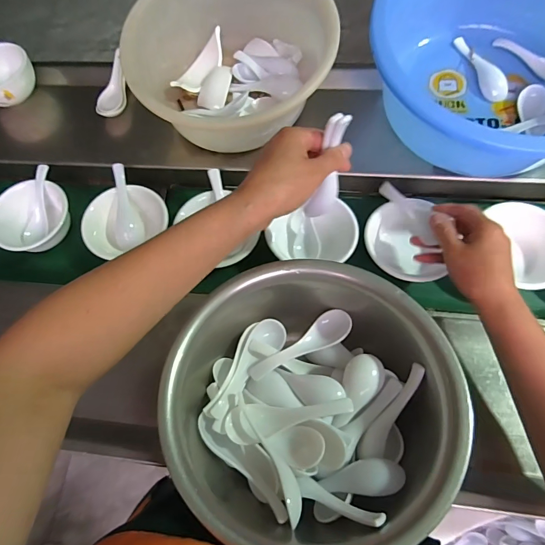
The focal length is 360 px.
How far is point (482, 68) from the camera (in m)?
0.51
